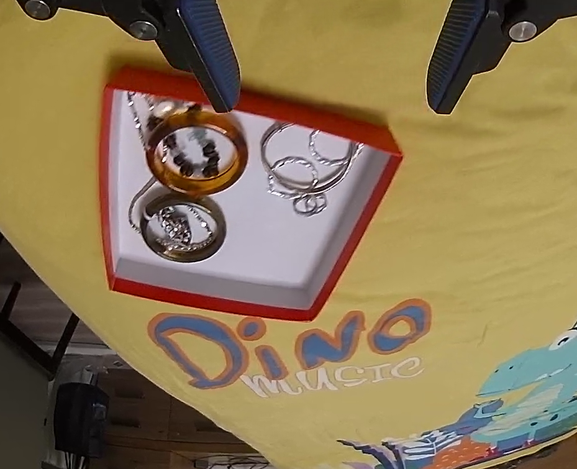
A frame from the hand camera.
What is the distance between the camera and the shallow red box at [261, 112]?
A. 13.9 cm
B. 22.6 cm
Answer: B
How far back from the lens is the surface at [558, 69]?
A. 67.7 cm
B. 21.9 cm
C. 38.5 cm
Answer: B
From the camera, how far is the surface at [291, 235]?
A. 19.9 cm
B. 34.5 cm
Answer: B
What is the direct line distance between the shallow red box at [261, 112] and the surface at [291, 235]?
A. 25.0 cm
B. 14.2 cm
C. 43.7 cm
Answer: B
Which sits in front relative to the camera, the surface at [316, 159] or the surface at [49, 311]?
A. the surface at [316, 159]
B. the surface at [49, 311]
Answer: A
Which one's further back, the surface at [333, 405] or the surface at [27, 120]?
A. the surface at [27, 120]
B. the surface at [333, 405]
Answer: B
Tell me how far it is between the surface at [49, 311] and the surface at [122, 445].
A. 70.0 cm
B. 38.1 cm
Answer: A
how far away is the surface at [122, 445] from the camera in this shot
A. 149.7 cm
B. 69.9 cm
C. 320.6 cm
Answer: A
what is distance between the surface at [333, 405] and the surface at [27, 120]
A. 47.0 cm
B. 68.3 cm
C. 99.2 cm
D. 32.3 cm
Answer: B
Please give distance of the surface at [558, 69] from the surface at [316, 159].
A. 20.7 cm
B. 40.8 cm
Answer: A
